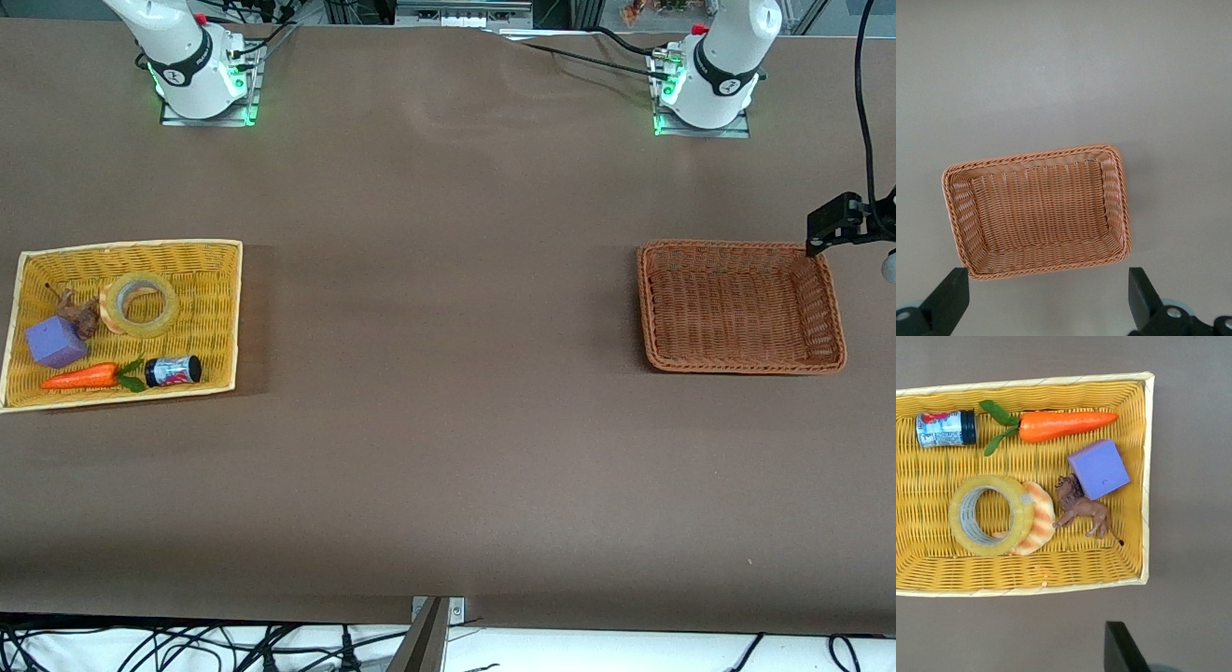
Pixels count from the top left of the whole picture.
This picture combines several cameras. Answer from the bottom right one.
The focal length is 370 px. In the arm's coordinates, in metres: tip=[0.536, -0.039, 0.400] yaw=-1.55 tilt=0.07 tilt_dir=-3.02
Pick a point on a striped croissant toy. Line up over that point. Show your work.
Striped croissant toy: pixel (1040, 521)
Where the gripper would land: (1012, 496)
Offset right in the picture: about 0.040 m
Offset up in the picture: about -0.045 m
Picture right, in the arm's axes = (cos(yaw), sin(yaw)) = (cos(-1.55), sin(-1.55)) = (0.021, -1.000)
Picture up, in the arm's axes = (-sin(yaw), cos(yaw)) = (1.000, 0.021)
Move = offset right * picture right + offset up * picture up = 0.040 * (0.021, -1.000) + (-0.045) * (1.000, 0.021) = (-0.044, -0.041) m
New position = tip + move = (0.536, -0.039) + (-0.044, -0.041) = (0.492, -0.080) m
Distance to move = sqrt((-0.044)^2 + (-0.041)^2) = 0.060 m
Lined up before moving (within 0.02 m)? 0.060 >= 0.02, so no
